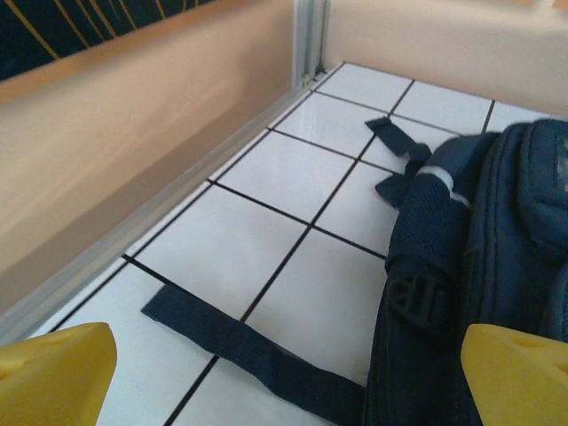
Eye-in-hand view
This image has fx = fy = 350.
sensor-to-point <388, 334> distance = 6.8 inches
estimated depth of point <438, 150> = 11.0 inches
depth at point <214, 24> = 13.6 inches
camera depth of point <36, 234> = 10.4 inches
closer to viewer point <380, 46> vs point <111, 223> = Point <111, 223>
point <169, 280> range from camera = 9.7 inches
